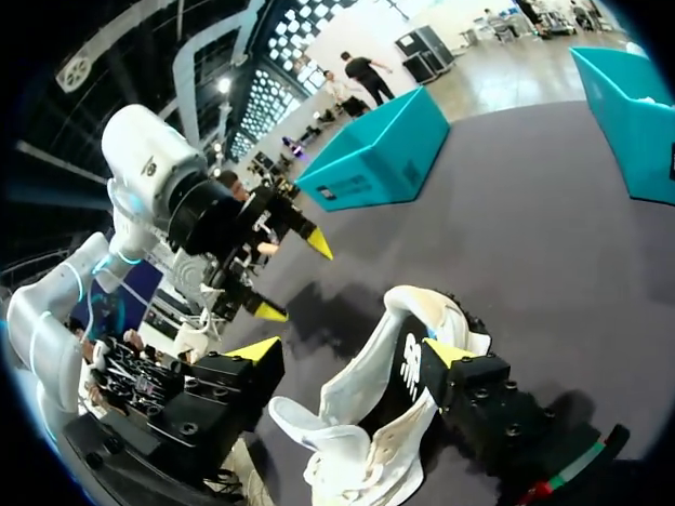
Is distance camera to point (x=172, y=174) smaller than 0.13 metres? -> No.
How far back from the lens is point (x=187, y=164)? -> About 0.199 metres.
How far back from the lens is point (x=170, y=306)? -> It's about 3.138 metres away.
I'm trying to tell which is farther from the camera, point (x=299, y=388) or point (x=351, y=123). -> I'd go with point (x=351, y=123).
